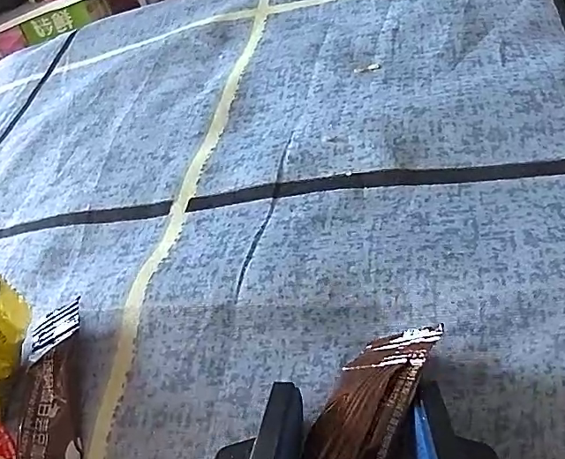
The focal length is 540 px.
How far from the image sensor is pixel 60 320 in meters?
0.169

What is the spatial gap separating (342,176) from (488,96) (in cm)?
6.3

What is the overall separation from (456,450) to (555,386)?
3.7cm

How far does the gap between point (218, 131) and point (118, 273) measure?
0.079m

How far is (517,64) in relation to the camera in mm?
200

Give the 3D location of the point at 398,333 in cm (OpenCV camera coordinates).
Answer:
(2.9, 2.6, 13.1)

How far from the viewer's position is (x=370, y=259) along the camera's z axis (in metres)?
0.152

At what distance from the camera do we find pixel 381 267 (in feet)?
0.489

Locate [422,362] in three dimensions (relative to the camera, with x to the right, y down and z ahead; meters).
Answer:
(0.030, 0.029, 0.113)

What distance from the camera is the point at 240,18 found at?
0.998 feet

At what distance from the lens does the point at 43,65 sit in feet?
1.214

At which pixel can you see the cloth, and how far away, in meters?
[146,423], 0.139 meters

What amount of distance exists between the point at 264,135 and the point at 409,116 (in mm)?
58

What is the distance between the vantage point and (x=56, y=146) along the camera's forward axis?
27.8 centimetres

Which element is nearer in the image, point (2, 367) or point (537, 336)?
point (537, 336)

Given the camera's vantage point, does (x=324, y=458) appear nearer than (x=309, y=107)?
Yes

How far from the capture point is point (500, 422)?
108 mm

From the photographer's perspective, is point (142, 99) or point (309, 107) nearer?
point (309, 107)
